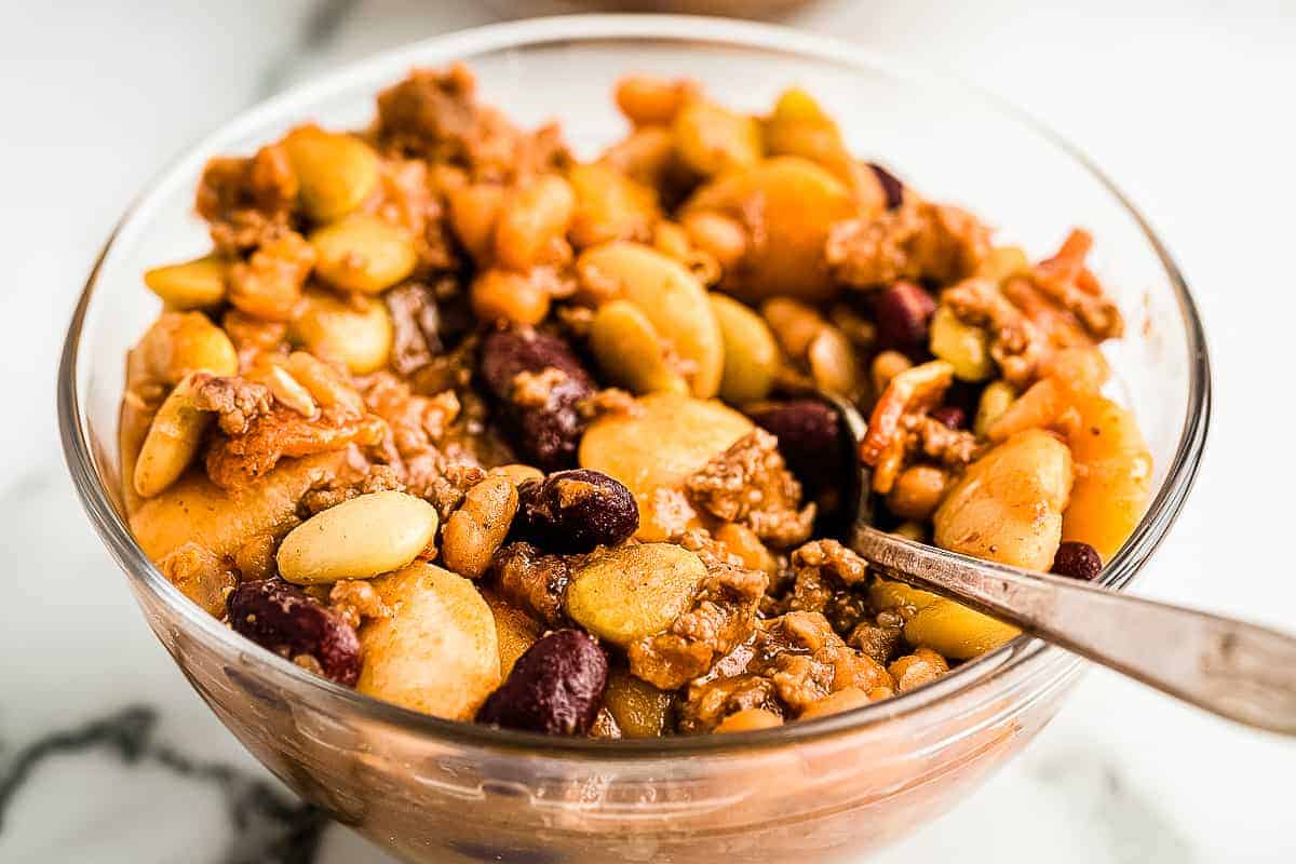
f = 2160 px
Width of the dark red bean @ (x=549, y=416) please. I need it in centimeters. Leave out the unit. 1.2
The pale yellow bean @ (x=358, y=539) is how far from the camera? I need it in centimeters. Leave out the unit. 23.5
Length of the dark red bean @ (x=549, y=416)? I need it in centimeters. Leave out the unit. 1.9
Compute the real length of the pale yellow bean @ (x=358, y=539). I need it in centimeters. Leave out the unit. 1.8
